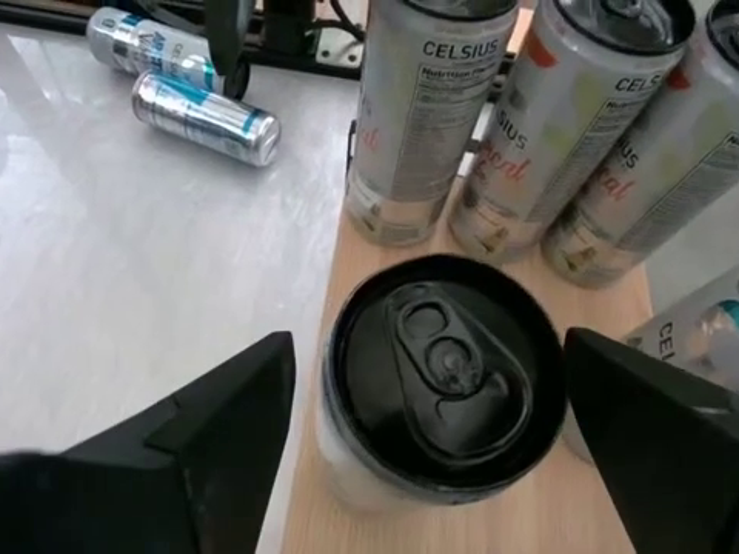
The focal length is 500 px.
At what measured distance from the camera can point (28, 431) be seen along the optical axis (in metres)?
0.376

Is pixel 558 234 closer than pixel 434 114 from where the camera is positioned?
No

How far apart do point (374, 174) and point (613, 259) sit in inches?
5.68

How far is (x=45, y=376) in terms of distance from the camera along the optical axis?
39.6cm

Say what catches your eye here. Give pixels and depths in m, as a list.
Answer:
- dark-topped can (444, 377): 0.115 m

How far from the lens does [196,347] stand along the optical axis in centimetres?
41.8

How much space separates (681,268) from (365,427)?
65.50 inches

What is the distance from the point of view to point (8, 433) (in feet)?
1.227

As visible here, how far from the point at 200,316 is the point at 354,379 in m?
0.347

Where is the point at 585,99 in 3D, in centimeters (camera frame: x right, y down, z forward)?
(8.3, -6.8, 18.9)

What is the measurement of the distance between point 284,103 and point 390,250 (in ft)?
1.057

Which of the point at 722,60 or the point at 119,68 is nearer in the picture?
the point at 722,60

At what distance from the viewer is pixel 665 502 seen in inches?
2.90

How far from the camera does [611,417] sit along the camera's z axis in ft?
0.283

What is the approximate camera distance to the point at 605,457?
0.291 ft

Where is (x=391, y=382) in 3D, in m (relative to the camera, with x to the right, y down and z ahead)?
(0.005, 0.024, 0.115)

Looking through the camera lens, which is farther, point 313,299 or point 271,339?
point 313,299

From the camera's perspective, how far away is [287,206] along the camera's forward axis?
19.34 inches
